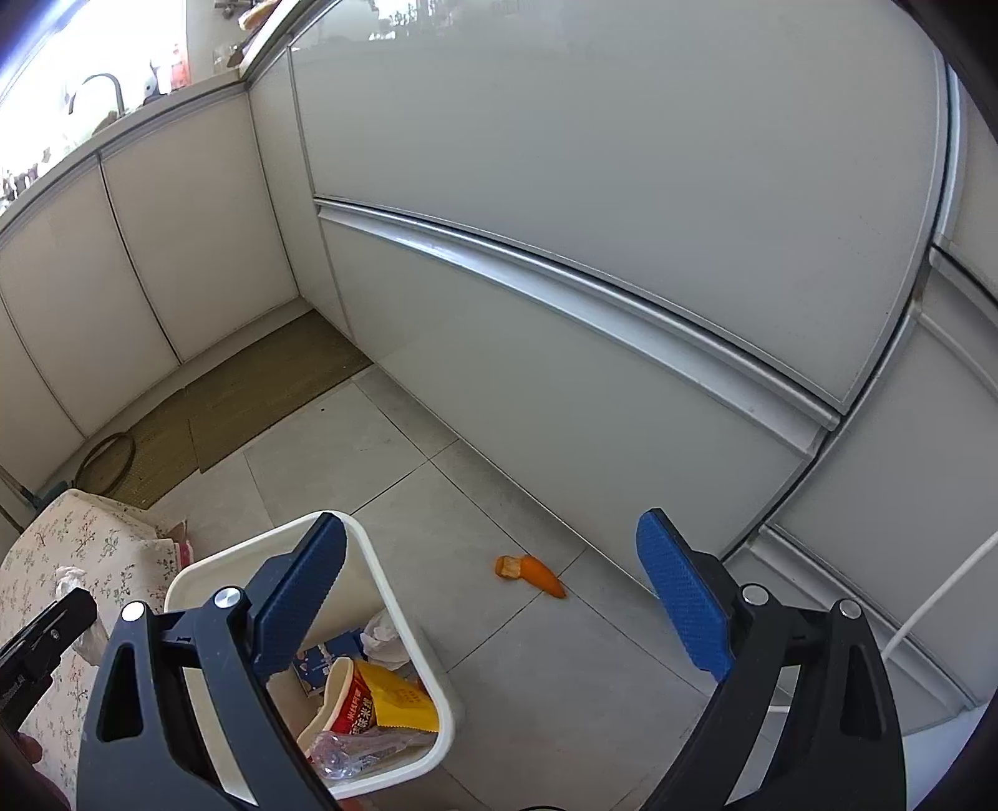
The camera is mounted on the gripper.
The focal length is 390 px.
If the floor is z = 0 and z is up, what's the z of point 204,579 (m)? 0.259 metres
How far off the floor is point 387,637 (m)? 0.111 metres
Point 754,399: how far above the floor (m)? 0.392 metres
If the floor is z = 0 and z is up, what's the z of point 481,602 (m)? 0.000 metres
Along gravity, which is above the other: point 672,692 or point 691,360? point 691,360
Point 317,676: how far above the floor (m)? 0.067 metres
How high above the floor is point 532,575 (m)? 0.016 metres
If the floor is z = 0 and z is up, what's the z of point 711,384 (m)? 0.386 metres
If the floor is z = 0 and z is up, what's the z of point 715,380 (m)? 0.390 metres
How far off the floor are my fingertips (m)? 0.415 metres
